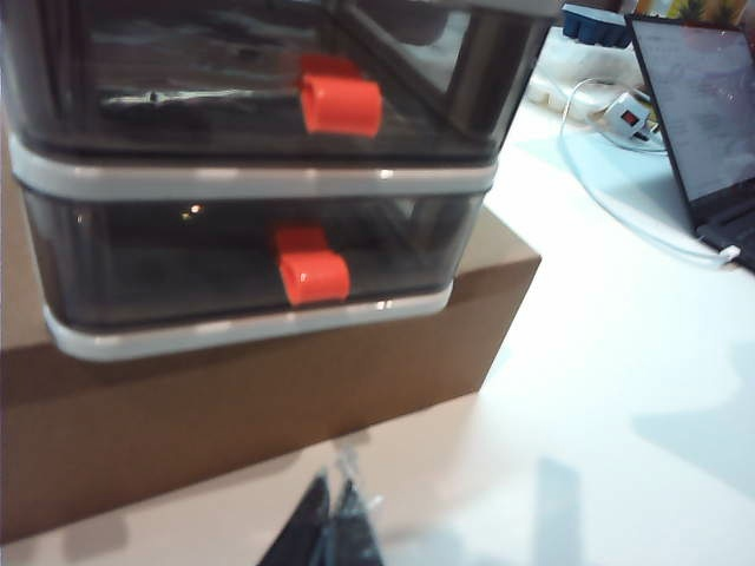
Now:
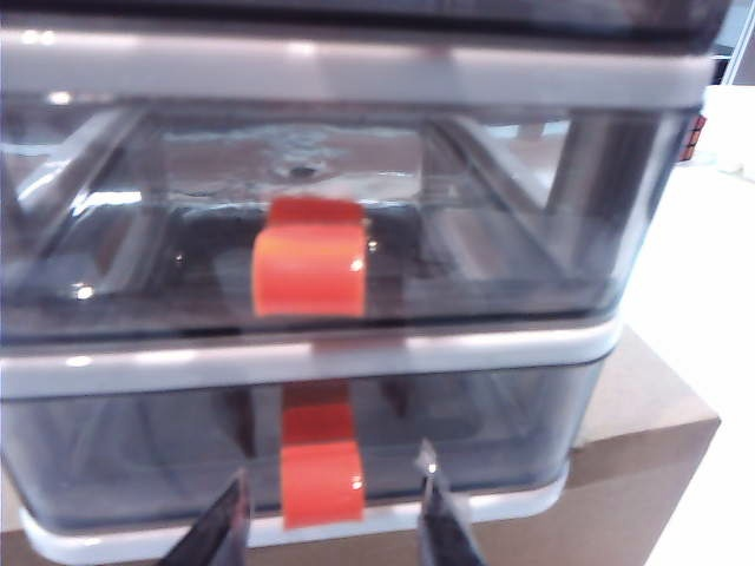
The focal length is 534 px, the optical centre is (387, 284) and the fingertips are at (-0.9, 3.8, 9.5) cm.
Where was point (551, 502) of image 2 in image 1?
[443, 307]
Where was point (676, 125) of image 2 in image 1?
[540, 31]
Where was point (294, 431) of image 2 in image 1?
[287, 245]
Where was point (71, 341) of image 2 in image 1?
[146, 156]
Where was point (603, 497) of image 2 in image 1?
[468, 313]
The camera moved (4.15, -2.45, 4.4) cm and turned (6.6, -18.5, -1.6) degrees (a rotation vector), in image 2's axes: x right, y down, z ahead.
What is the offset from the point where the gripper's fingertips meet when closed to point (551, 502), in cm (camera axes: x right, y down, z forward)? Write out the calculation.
In image 1: (443, 307)
Lens distortion: small
Without the rotation = (443, 307) rotated by (-6.6, 18.5, 1.6) degrees = (631, 379)
Parallax in y = 379 − 502 = -123 px
Pixels from centre = 379 − 284 = 95 px
Depth = (focal length × move down − pixels from centre × move ahead) ÷ parallax = (534 × (-2.45) − 95 × 4.4) ÷ (-123) = (-1308.3 − 418) ÷ (-123) = -1726.3 ÷ (-123) = 14.0 cm
Right of the camera = (x − centre x) × depth ÷ focal length = (551 − 387) × 14.0 ÷ 534 = 4.3 cm
Down from the camera = (y − centre y) × depth ÷ focal length = (502 − 284) × 14.0 ÷ 534 = 5.7 cm
Offset = (right, down, depth) − fingertips = (4.3, 5.7, 14.0) − (-0.9, 3.8, 9.5) = (5.2, 1.9, 4.5) cm
Between the fingers? no
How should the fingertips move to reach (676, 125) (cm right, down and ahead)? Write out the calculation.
In image 1: (540, 31)
Lens distortion: small
Without the rotation = (540, 31) rotated by (-6.6, 18.5, 1.6) degrees = (747, 76)
Parallax in x = 747 − 676 = 71 px
Pixels from centre = 747 − 387 = 360 px
Depth = (focal length × move right − pixels from centre × move ahead) ÷ parallax = (534 × 4.15 − 360 × 4.4) ÷ 71 = (2216.1 − 1584) ÷ 71 = 632.1 ÷ 71 = 8.9 cm
Right of the camera = (x − centre x) × depth ÷ focal length = (676 − 387) × 8.9 ÷ 534 = 4.8 cm
Down from the camera = (y − centre y) × depth ÷ focal length = (125 − 284) × 8.9 ÷ 534 = -2.7 cm
Offset = (right, down, depth) − fingertips = (4.8, -2.7, 8.9) − (-0.9, 3.8, 9.5) = (5.7, -6.5, -0.6) cm
Between the fingers? no
